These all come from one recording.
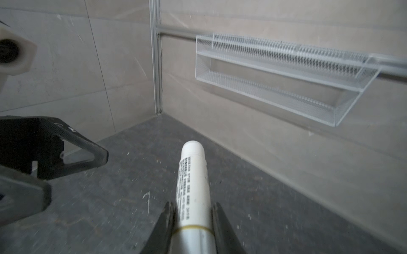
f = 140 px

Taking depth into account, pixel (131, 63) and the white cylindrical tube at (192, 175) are 29.5 in apart.
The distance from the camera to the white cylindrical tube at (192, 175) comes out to 3.9 in.
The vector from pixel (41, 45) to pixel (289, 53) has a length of 30.1 in.
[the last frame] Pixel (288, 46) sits 16.0 in from the camera.
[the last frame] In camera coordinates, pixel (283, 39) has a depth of 16.8 in.
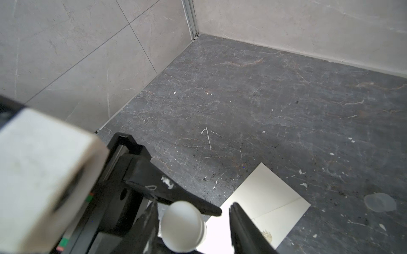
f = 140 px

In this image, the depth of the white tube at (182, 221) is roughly 3.2 in.
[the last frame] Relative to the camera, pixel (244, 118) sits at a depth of 15.9 in.
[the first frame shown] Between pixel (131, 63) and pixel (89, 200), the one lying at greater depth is pixel (131, 63).
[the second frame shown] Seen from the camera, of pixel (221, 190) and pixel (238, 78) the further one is pixel (238, 78).
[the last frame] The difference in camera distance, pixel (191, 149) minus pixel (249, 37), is -6.3 in.
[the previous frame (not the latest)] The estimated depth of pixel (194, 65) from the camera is 26.4 in.
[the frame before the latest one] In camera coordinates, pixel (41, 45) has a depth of 17.9 in.
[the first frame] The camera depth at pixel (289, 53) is 16.0 in.
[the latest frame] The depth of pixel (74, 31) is 17.7 in.
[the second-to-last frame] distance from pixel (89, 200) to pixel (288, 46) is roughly 28.1 in
